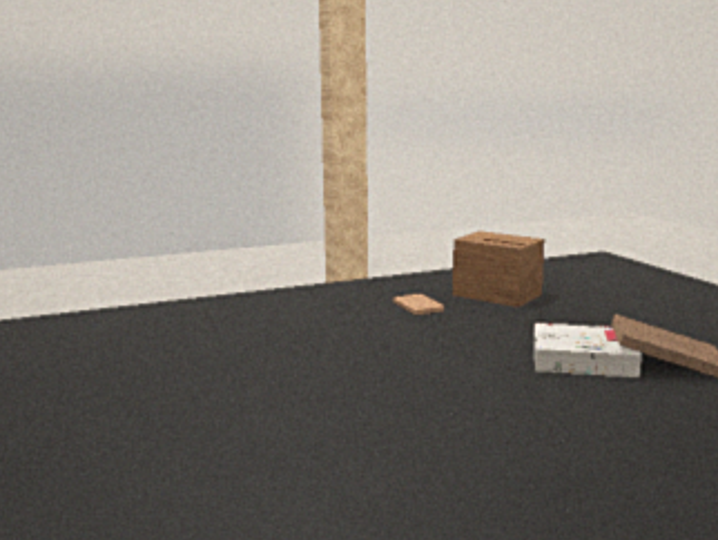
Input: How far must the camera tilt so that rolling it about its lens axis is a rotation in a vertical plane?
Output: Approx. 14 degrees.
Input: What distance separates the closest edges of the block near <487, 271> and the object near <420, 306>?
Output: Approx. 4.6 cm.
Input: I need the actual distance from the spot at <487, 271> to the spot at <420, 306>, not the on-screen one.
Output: Approx. 10.4 cm.
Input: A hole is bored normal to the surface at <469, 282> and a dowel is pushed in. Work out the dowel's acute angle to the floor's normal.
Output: Approx. 90 degrees.
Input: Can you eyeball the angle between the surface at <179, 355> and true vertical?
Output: Approx. 90 degrees.
